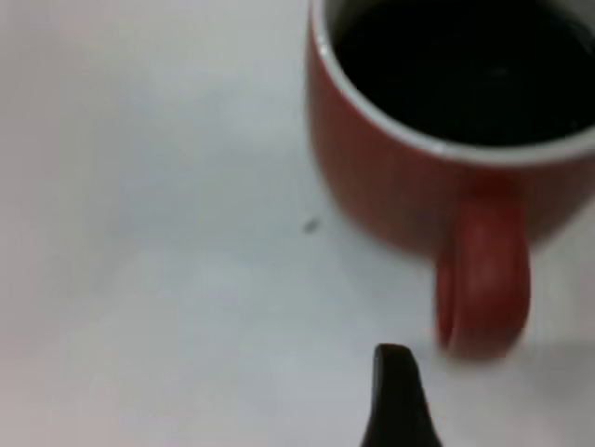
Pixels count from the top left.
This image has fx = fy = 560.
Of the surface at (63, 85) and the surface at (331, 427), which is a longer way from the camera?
The surface at (63, 85)
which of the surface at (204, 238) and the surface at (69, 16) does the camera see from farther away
The surface at (69, 16)
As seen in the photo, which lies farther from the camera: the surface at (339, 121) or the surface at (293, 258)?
The surface at (293, 258)
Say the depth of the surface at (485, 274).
Around 16.2 centimeters
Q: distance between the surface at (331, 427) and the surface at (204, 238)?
Around 9.1 centimeters
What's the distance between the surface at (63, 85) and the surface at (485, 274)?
Around 20.9 centimeters
